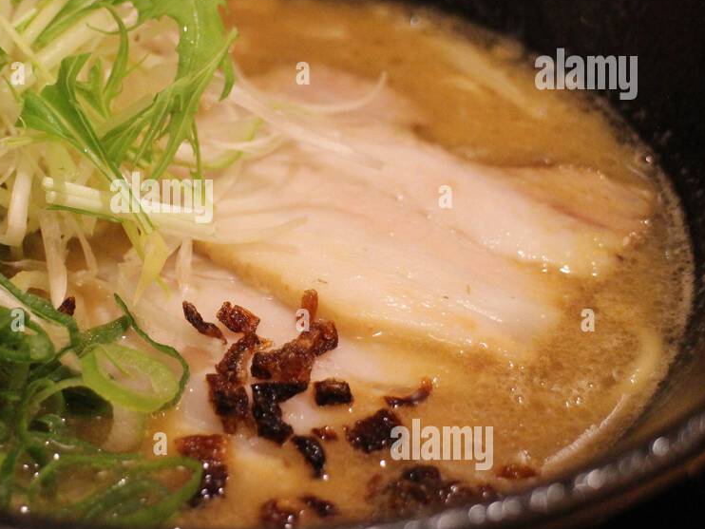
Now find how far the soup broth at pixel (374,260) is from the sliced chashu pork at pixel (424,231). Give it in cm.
Straight line: 1.3 cm.
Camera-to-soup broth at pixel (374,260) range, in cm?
Its depth is about 28.8 cm.
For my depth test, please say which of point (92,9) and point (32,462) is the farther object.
Point (92,9) lies farther out.
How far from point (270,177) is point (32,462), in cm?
Somewhere around 7.2 cm.
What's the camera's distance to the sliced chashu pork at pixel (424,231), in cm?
It's roughly 29.5 cm from the lens.
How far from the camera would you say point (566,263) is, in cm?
I'd estimate 29.4 cm.
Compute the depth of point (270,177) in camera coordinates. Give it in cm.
Depth: 30.2 cm.
